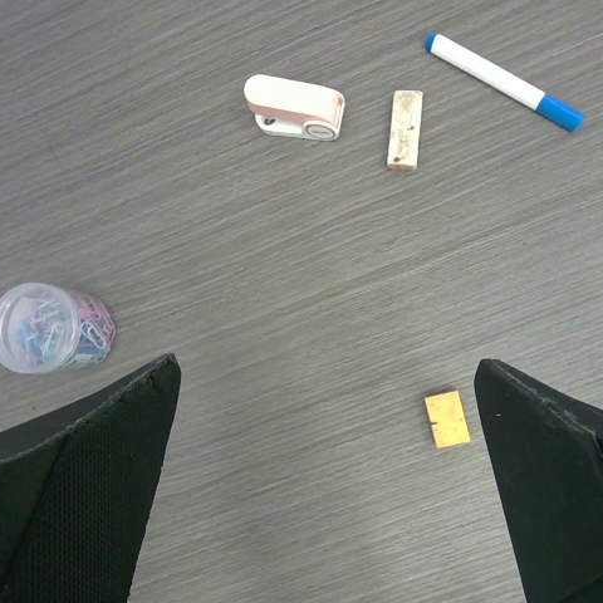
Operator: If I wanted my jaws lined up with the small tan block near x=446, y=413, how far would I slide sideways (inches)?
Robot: The sideways correction needed to align the end effector with the small tan block near x=446, y=413 is 2.7 inches to the right.
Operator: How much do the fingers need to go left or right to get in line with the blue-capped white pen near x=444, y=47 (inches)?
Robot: The left/right gap between the gripper fingers and the blue-capped white pen measures 3.0 inches to the right.
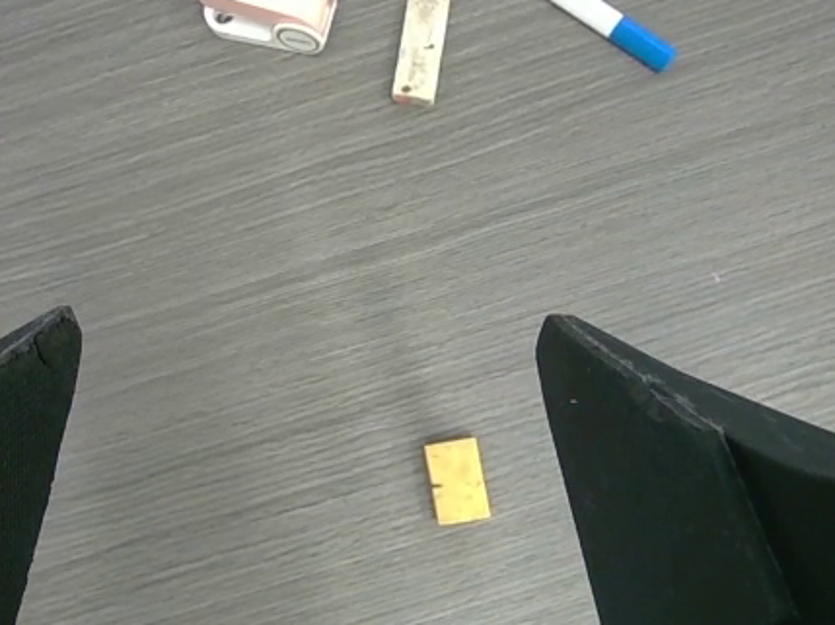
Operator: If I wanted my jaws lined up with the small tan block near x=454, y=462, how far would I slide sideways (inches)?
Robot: The sideways correction needed to align the end effector with the small tan block near x=454, y=462 is 2.1 inches to the right.
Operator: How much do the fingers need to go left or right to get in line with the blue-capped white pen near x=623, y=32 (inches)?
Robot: The left/right gap between the gripper fingers and the blue-capped white pen measures 5.6 inches to the right.
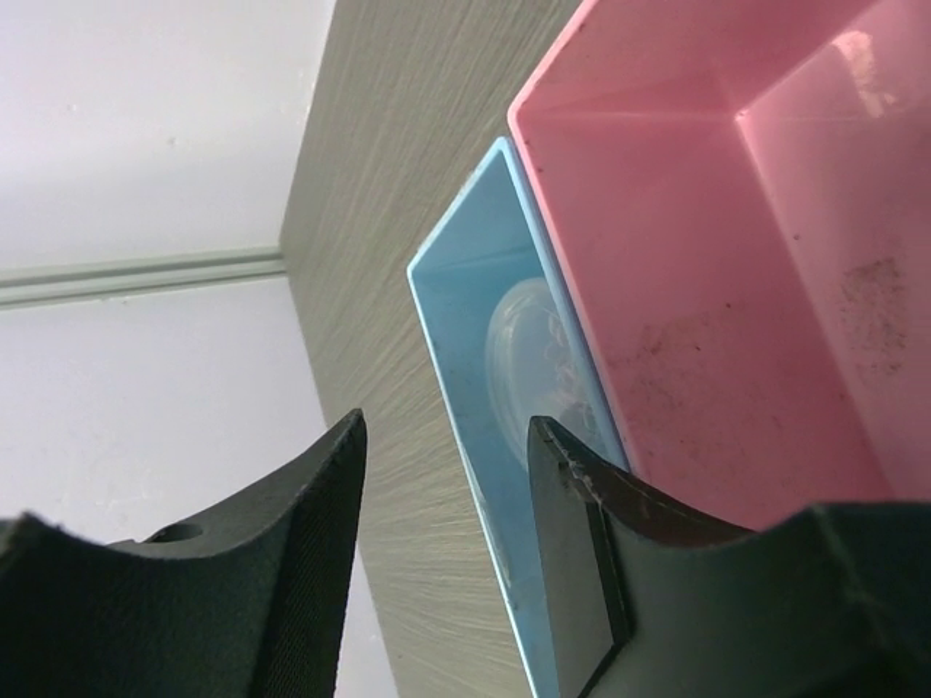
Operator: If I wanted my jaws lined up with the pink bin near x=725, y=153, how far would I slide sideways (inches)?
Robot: The sideways correction needed to align the end effector with the pink bin near x=725, y=153 is 2.7 inches to the right.
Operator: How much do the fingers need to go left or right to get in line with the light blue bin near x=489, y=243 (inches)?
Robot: The left/right gap between the gripper fingers and the light blue bin near x=489, y=243 measures 0.4 inches to the right.
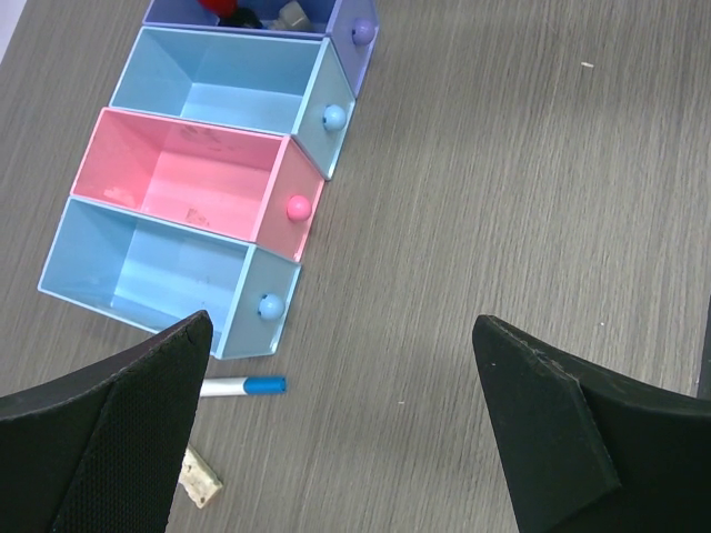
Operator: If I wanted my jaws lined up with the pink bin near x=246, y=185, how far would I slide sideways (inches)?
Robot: The sideways correction needed to align the end effector with the pink bin near x=246, y=185 is 3.5 inches to the left.
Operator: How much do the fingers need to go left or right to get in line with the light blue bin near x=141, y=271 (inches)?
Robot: The left/right gap between the gripper fingers and the light blue bin near x=141, y=271 measures 7.1 inches to the left.
